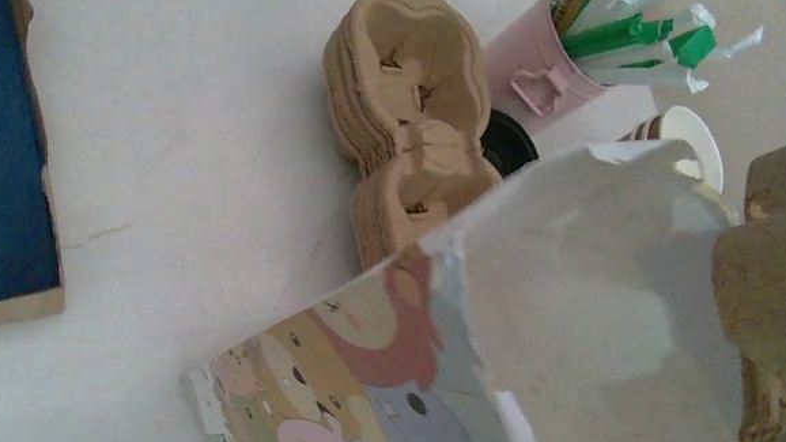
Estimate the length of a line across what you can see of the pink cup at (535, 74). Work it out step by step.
True span ≈ 8.3 cm
Edges: (506, 28), (561, 116)
Span in pixels = √((561 − 506)² + (116 − 28)²) = 104 px
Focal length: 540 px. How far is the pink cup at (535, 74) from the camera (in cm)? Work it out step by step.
Depth = focal length × true span / span in pixels = 540 × 8.3 / 104 = 43.1 cm
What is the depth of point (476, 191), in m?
0.37
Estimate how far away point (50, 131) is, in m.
0.31
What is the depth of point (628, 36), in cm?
32.5
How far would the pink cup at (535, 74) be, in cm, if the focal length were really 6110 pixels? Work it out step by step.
Depth = focal length × true span / span in pixels = 6110 × 8.3 / 104 = 487.6 cm
